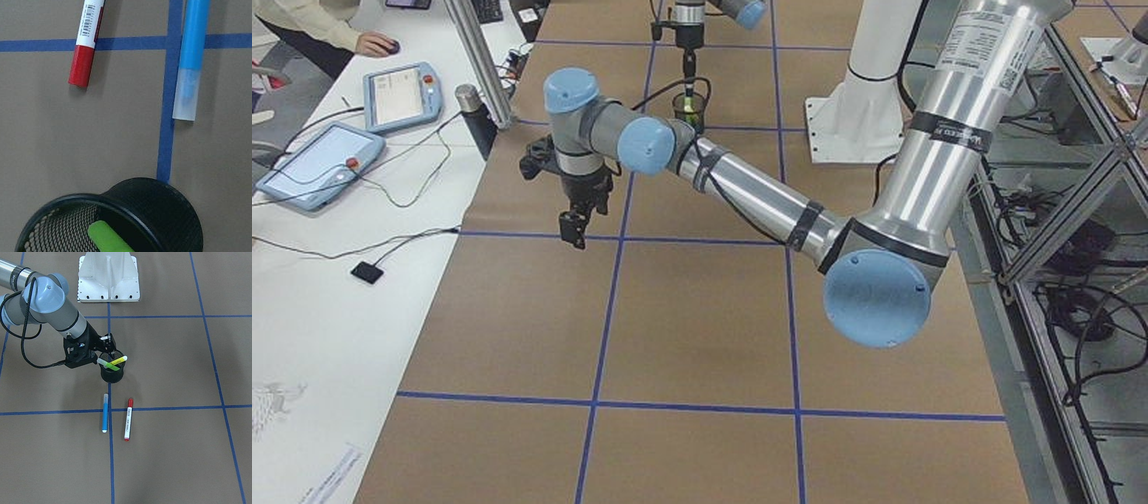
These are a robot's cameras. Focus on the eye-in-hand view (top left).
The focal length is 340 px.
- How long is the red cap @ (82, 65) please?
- 3.1 centimetres.
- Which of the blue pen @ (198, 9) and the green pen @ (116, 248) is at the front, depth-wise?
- The green pen.
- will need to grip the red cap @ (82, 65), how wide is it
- 1.5 centimetres.
